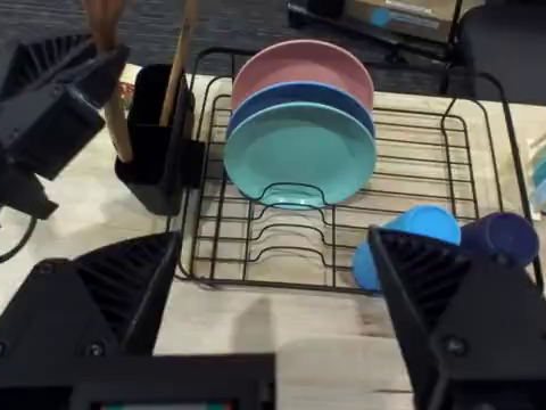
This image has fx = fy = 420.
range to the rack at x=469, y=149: 59.4 cm.
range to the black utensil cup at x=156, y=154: 50.3 cm.
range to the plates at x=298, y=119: 45.4 cm.
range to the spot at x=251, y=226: 54.1 cm.
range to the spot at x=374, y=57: 176.4 cm.
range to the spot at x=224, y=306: 50.0 cm.
